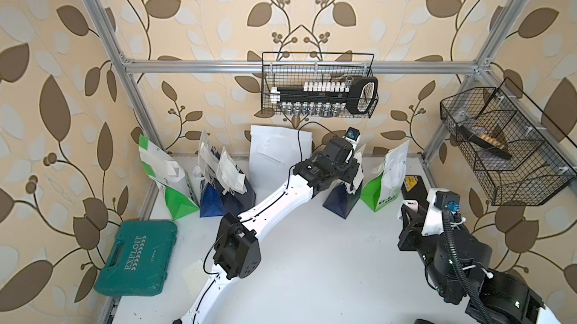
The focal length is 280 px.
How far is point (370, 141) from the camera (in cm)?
120.5
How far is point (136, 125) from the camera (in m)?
1.083
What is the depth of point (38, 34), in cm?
63.9
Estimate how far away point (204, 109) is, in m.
1.084
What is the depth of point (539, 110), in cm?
69.6
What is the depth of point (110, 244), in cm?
91.0
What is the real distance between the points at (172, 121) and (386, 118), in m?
0.863
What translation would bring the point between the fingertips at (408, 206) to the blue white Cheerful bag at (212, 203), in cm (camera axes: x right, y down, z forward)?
-53.0, 2.2, 38.5
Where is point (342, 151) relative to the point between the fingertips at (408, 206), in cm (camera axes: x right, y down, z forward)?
-13.5, -12.9, 4.8
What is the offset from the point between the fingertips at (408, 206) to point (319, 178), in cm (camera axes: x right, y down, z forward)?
-19.6, -6.3, 1.6
